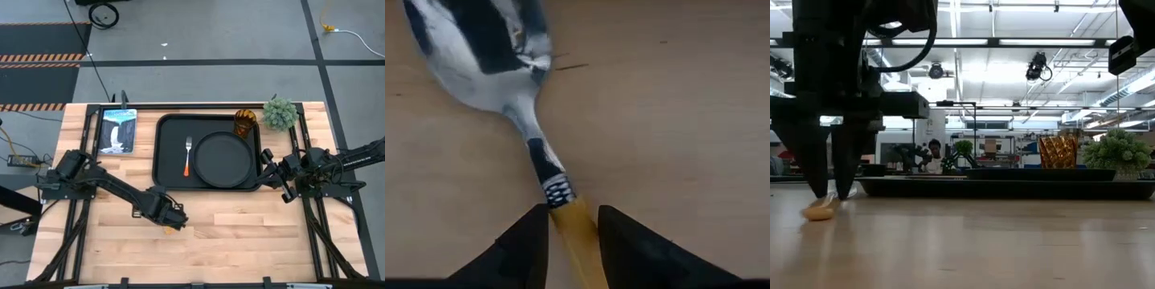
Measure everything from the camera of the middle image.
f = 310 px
Q: What's the approach-axis offset to the spoon at pixel (527, 137) from the fingertips (centimetres)? Number only.
A: 1.2
Q: Is the spoon at pixel (527, 137) sitting left or right of the fingertips?
A: left
